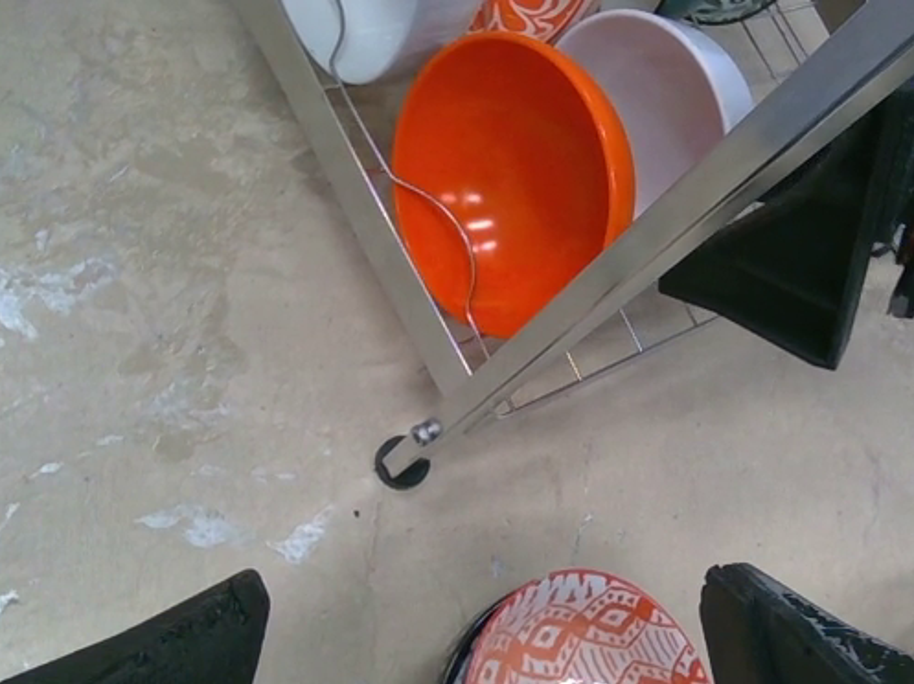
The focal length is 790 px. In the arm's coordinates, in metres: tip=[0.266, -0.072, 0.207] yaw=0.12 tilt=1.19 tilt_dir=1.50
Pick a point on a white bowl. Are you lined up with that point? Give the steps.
White bowl: pixel (666, 74)
Going straight down, the gripper lands at: (306, 650)
Error right in the image ≈ 0.098 m
Error up in the image ≈ 0.217 m
Image right, in the arm's axes = (cos(yaw), sin(yaw)) = (cos(0.12), sin(0.12)) = (0.993, 0.120)
Image up, in the arm's axes = (-sin(yaw), cos(yaw)) = (-0.120, 0.993)
Move = error right × image right + error up × image up = 0.098 × (0.993, 0.120) + 0.217 × (-0.120, 0.993) = (0.071, 0.227) m
New position = tip + move = (0.266, -0.072) + (0.071, 0.227) = (0.337, 0.155) m
Length of the move = √(0.071² + 0.227²) = 0.238 m
Lined up (within 0.02 m)? 0.238 ≥ 0.02, so no
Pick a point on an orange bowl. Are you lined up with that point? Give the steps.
Orange bowl: pixel (508, 142)
Going straight down, the gripper lands at: (306, 650)
Error right in the image ≈ 0.041 m
Error up in the image ≈ 0.183 m
Image right, in the arm's axes = (cos(yaw), sin(yaw)) = (cos(0.12), sin(0.12)) = (0.993, 0.120)
Image up, in the arm's axes = (-sin(yaw), cos(yaw)) = (-0.120, 0.993)
Move = error right × image right + error up × image up = 0.041 × (0.993, 0.120) + 0.183 × (-0.120, 0.993) = (0.019, 0.187) m
New position = tip + move = (0.266, -0.072) + (0.019, 0.187) = (0.285, 0.115) m
Length of the move = √(0.019² + 0.187²) = 0.188 m
Lined up (within 0.02 m)? 0.188 ≥ 0.02, so no
